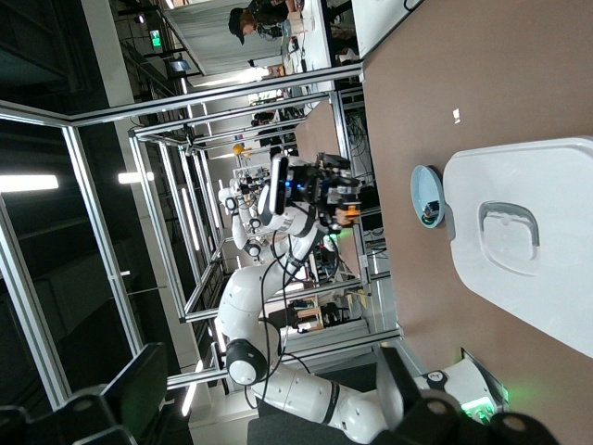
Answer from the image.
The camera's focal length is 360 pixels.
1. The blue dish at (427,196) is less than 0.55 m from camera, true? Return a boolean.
false
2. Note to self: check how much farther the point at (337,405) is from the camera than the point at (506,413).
0.828 m
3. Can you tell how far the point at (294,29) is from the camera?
2.613 m
